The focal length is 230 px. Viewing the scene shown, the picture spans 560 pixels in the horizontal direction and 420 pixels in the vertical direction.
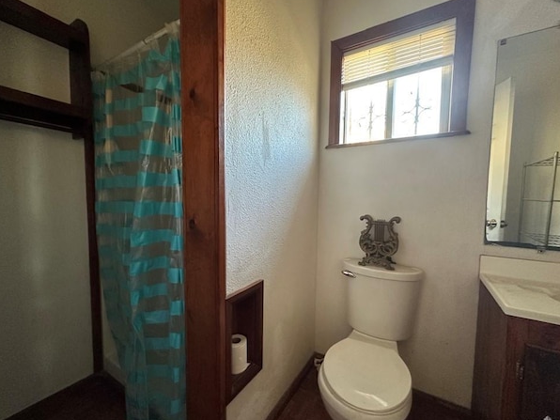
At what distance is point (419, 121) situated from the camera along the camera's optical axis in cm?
139

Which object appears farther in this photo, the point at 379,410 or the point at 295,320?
the point at 295,320

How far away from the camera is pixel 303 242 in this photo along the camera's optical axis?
148 cm

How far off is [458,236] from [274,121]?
1.14 metres

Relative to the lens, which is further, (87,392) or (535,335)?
(87,392)

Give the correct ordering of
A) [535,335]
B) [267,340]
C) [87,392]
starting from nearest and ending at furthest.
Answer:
[535,335] → [267,340] → [87,392]

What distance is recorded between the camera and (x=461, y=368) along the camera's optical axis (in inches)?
50.6

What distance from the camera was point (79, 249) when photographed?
1.40m

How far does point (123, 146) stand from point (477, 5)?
1.96 meters

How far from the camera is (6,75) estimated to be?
112cm

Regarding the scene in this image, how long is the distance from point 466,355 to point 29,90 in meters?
2.71

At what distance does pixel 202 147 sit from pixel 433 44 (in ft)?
4.75

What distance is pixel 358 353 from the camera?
116 centimetres

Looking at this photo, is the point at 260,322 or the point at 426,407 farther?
the point at 426,407

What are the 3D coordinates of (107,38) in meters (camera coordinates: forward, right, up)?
(1.47, -1.10, 1.09)

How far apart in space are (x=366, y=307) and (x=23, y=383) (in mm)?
1888

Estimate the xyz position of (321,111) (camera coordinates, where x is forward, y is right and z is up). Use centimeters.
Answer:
(163, 29, 68)

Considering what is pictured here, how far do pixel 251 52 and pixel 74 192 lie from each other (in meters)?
1.30

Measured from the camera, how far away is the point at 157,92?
976mm

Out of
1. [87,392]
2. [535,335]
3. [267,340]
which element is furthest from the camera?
[87,392]

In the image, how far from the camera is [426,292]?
4.41 feet

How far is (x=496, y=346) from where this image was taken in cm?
91

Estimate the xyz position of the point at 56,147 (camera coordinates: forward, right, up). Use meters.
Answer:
(1.30, -1.26, 0.35)
